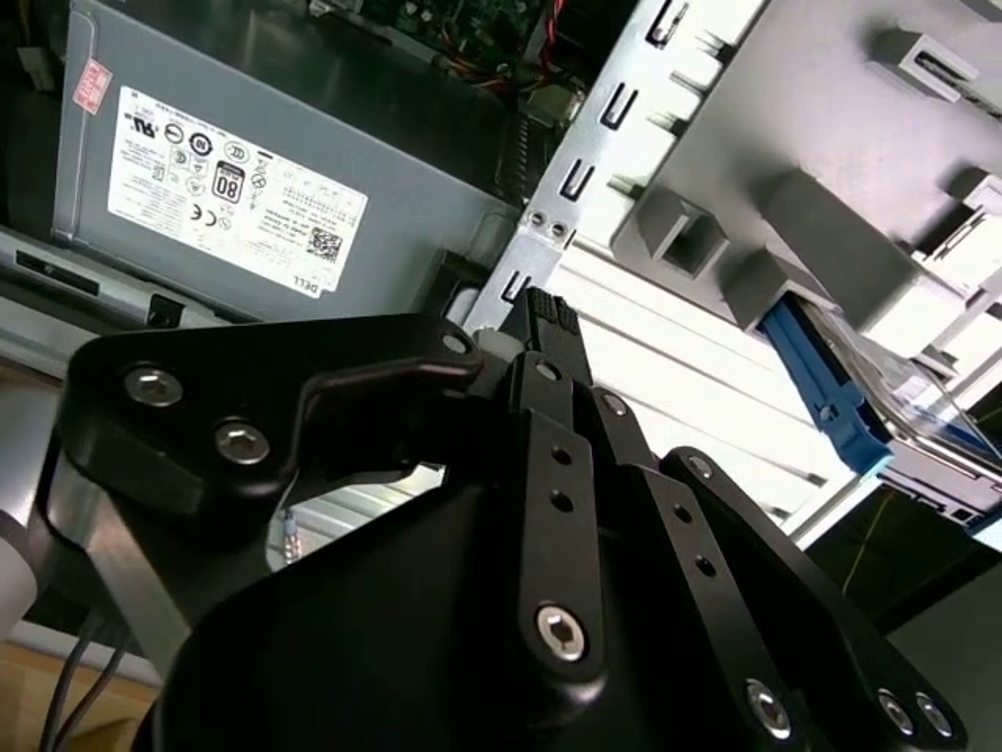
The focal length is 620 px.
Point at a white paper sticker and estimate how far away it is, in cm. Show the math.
Location: (190, 180)
Opposite edges: (114, 147), (349, 247)
Apparent size = √((349 - 114)² + (247 - 147)²) = 255 px
Real size ≈ 7.7 cm
Distance = focal length × real size / apparent size = 620 × 7.7 / 255 = 18.7 cm
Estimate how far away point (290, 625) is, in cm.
6.0
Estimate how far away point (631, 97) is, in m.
0.160
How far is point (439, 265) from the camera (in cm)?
20.5
